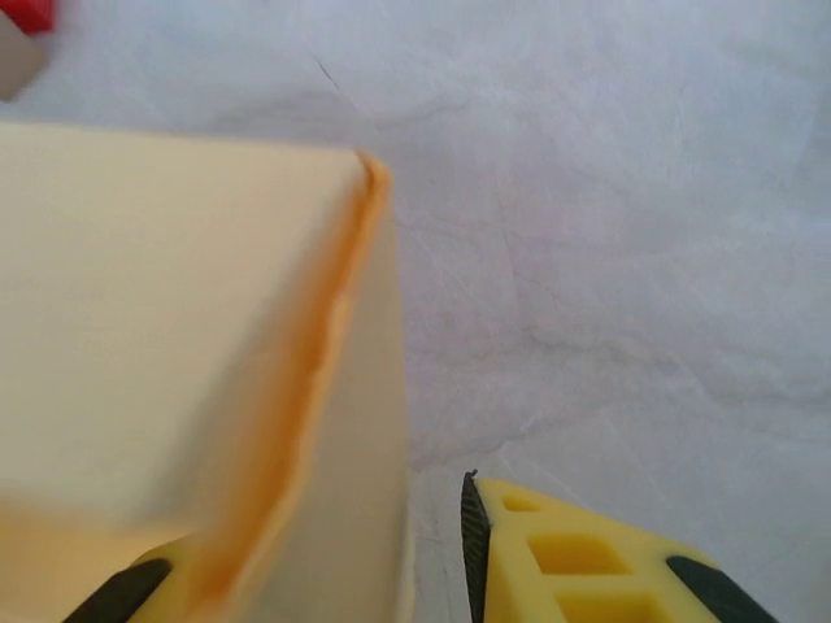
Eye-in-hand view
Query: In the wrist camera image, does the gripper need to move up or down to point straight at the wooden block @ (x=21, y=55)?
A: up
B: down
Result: A
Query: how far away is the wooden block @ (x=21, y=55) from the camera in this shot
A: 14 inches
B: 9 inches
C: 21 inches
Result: B
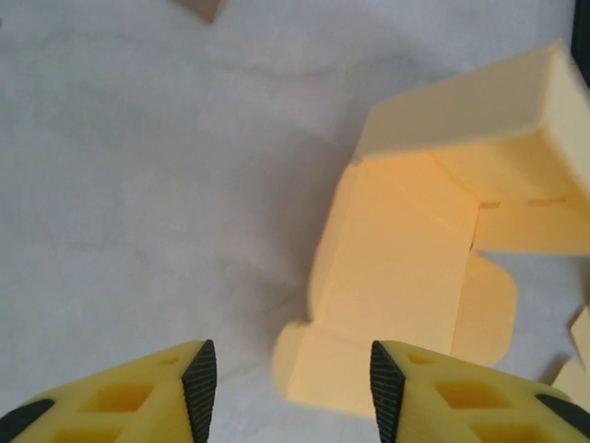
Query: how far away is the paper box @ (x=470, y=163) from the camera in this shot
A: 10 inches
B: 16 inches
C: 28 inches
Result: A
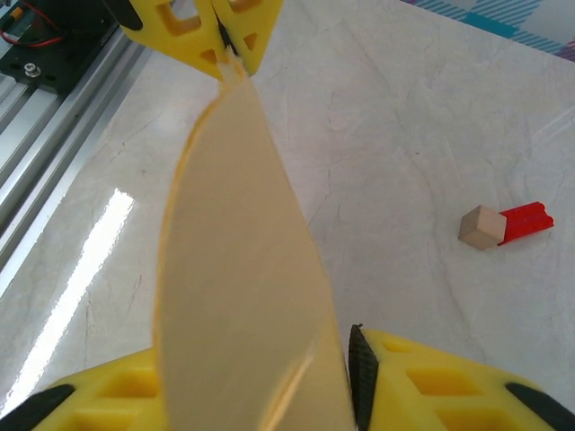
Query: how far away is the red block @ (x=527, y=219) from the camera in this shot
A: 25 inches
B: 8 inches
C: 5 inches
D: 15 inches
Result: D
